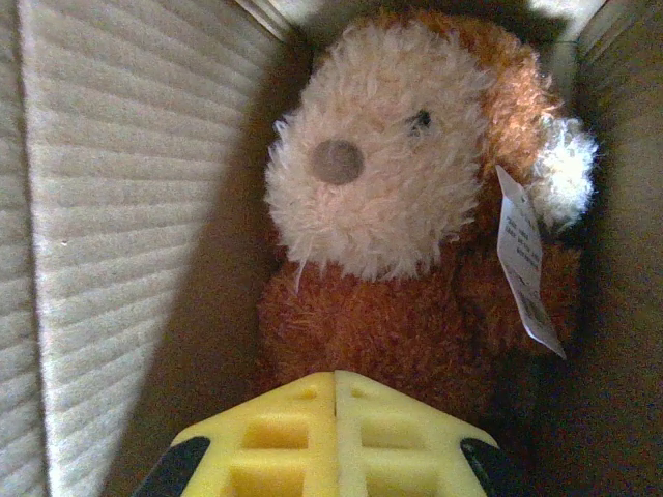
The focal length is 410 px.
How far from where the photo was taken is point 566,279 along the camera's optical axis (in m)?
0.130

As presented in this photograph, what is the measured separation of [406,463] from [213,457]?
1.11 inches

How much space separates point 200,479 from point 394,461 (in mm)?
27

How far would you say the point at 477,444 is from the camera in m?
0.063

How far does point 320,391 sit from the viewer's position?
81 mm

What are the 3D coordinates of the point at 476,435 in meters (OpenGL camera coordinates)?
(0.024, -0.030, -0.066)

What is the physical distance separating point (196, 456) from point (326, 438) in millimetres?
20

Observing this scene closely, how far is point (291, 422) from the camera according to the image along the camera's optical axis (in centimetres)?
7.2

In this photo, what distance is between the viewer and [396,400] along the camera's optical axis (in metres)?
0.077

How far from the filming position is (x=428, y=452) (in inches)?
2.42

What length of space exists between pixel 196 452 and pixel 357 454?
0.024 metres

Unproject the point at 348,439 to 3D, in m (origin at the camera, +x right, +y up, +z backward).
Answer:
(0.003, -0.030, -0.064)

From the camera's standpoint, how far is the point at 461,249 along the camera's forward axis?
13.1 centimetres

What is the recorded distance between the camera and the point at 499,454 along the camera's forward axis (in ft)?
0.200
